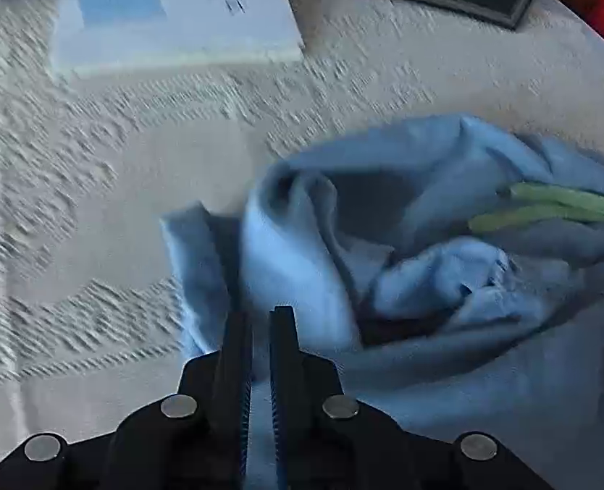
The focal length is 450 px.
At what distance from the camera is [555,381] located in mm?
189

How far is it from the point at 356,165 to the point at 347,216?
3.3 centimetres

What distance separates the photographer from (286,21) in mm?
329

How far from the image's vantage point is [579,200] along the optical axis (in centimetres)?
28.2

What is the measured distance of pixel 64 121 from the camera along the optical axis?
252 mm

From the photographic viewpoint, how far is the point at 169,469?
2.66 inches

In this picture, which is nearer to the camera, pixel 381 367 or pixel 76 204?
pixel 381 367

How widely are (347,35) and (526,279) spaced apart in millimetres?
256

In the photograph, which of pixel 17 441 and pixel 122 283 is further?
pixel 122 283

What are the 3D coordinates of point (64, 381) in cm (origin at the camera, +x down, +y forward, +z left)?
(6.9, 18.6, 11.2)

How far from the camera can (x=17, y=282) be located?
0.20 metres

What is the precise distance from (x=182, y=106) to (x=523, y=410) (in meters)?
0.27

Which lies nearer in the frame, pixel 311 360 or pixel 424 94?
pixel 311 360

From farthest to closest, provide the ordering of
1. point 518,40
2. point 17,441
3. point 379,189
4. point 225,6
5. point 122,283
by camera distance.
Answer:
point 518,40, point 225,6, point 379,189, point 122,283, point 17,441

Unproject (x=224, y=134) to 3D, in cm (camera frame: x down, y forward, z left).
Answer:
(-7.0, 27.5, 4.9)

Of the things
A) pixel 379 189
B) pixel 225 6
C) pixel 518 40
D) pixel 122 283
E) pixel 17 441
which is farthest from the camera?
pixel 518 40

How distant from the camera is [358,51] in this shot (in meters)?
0.35

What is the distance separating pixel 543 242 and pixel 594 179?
0.267 feet

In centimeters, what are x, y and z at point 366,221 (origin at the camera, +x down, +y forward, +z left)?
(-1.3, 25.4, -3.7)

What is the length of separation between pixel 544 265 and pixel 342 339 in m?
0.12

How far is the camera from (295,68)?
1.046ft

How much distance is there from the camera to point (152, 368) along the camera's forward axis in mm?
201

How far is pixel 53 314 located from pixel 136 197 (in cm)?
8.2
